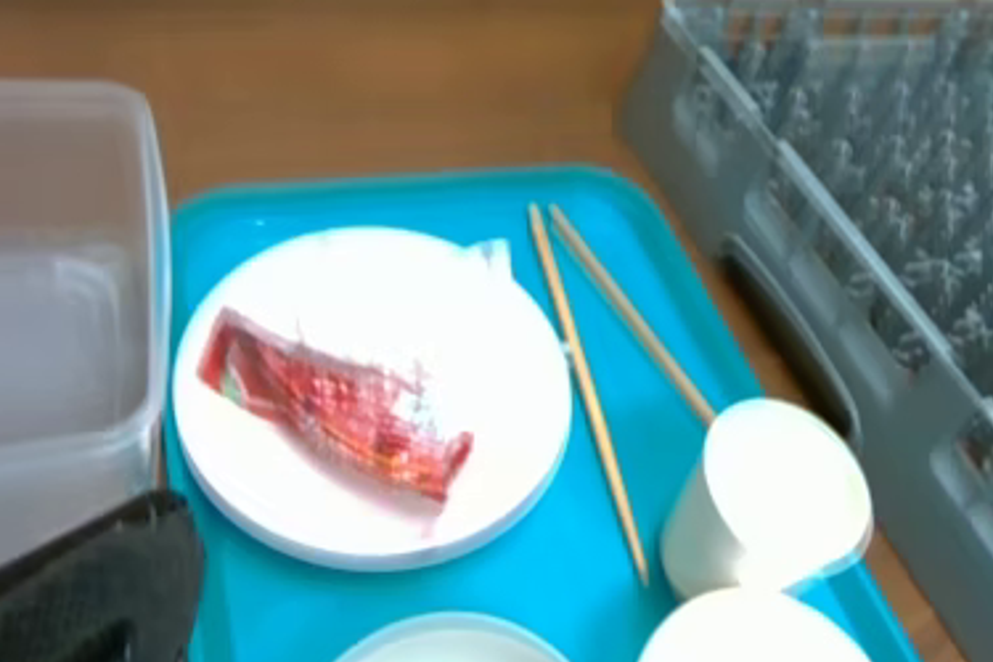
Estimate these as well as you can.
1. Were the crinkled red wrapper dragged directly away from the gripper, would it drift left or right in this view?
[1] left [2] right
[1]
2. If the camera image were accidentally flipped horizontally twice, which side of the gripper would the crinkled red wrapper be on, left or right?
[1] right [2] left
[2]
